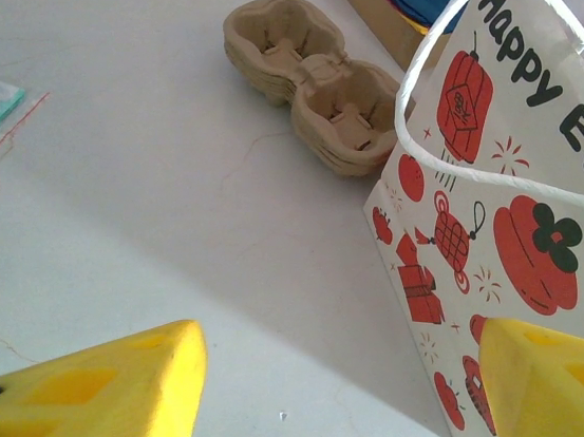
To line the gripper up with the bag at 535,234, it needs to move 9.0 centimetres right.
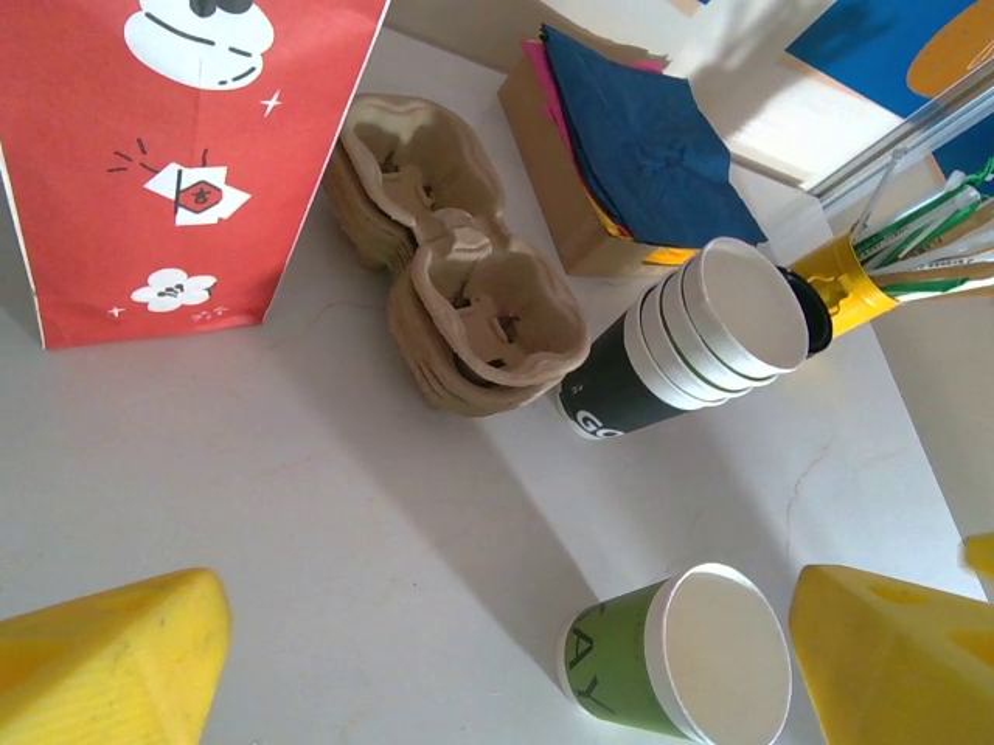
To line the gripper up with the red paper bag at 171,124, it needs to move 11.2 centimetres left.
